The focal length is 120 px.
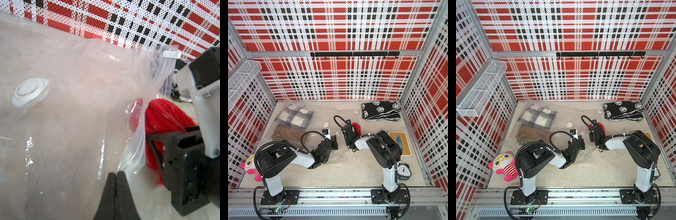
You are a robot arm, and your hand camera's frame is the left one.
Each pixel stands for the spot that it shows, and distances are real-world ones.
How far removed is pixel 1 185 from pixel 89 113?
0.421 ft

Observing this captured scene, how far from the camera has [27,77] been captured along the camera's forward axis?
21.8cm

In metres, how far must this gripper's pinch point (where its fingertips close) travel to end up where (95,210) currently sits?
0.067

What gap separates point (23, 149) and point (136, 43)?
0.513 meters

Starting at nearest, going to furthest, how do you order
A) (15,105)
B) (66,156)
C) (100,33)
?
1. (66,156)
2. (15,105)
3. (100,33)

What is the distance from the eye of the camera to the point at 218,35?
20.42 inches

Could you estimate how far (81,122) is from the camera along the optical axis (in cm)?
19.7

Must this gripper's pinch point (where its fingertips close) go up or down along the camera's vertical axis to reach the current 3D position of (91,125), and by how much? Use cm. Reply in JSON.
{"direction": "up", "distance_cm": 2.6}

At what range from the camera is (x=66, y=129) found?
18.1 cm

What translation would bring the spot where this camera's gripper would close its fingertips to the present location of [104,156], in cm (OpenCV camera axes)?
(-1.2, 1.1, 7.9)

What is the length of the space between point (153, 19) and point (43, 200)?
560 millimetres

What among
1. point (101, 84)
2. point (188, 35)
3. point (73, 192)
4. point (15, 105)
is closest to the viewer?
point (73, 192)

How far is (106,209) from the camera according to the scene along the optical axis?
64 mm

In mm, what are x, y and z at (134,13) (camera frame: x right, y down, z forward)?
(88, -316, 427)

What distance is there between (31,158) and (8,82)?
12.7 centimetres

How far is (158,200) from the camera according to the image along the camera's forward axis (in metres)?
0.164

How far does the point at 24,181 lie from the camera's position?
130mm

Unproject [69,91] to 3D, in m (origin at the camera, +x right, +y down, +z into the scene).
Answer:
(-0.074, -0.033, 0.230)

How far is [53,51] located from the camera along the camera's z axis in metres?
0.296

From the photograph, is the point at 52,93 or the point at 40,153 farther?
the point at 52,93

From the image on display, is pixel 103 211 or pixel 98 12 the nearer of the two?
pixel 103 211

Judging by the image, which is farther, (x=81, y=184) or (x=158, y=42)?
(x=158, y=42)

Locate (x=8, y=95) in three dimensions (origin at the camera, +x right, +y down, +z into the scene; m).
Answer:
(-0.147, -0.020, 0.185)

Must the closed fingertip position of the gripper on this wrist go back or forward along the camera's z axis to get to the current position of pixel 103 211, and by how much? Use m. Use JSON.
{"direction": "back", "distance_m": 0.033}

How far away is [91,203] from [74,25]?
47.9 centimetres

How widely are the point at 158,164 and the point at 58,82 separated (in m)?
0.210

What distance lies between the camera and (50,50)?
0.292m
